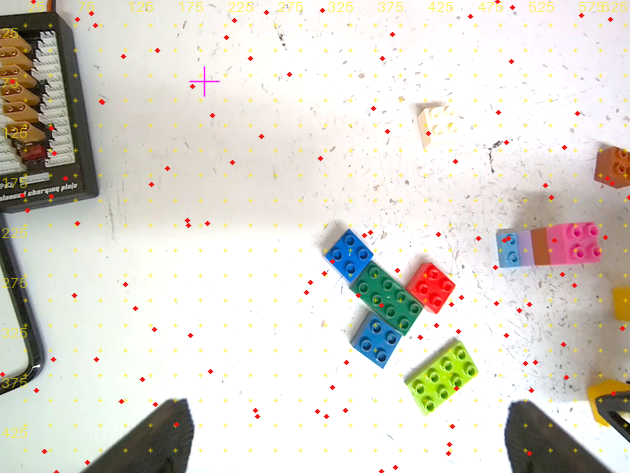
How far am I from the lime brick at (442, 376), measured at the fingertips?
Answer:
22.5 centimetres
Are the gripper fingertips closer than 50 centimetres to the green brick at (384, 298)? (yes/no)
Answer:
Yes
